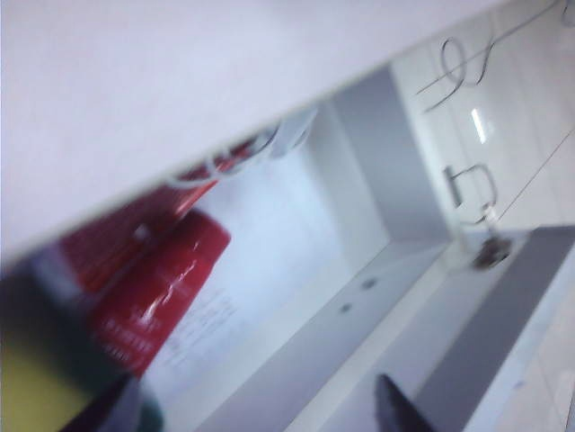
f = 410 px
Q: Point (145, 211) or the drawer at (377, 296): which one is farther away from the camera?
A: the drawer at (377, 296)
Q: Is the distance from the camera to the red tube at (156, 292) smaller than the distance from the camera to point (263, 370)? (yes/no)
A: yes
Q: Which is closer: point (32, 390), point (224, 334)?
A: point (32, 390)
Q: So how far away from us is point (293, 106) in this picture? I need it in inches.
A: 4.3in
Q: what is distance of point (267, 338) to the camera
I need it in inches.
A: 11.7in
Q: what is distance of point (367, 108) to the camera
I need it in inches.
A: 12.9in
